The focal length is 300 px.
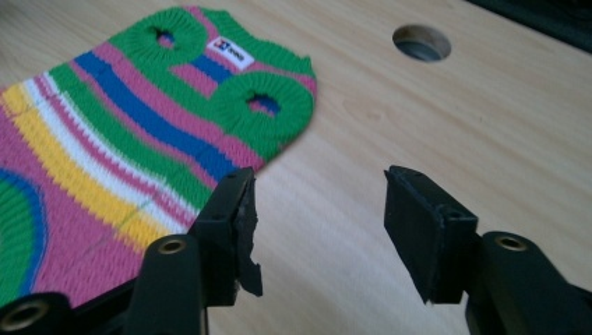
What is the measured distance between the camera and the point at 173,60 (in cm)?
22.4

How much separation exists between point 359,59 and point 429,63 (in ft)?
0.183

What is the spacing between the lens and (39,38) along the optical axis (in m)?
0.238

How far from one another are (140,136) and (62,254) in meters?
0.078

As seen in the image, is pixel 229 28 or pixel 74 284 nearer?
pixel 74 284

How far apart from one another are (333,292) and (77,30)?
27.9cm

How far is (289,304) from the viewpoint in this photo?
147mm

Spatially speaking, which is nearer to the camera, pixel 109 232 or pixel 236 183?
pixel 236 183

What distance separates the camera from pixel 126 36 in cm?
23.4

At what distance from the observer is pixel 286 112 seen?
0.204 m

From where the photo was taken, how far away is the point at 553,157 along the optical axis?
0.647 ft

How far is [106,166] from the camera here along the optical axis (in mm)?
179

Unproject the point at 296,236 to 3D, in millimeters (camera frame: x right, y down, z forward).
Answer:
(1, 37, 165)

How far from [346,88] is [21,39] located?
0.256 m

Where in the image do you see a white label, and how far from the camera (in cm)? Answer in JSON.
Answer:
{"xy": [229, 49], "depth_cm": 22.9}

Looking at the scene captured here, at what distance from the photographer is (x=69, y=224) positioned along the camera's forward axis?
0.161 metres

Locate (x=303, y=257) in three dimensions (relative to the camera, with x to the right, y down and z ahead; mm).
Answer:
(5, 47, 159)

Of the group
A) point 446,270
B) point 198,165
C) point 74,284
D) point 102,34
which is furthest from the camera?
point 102,34
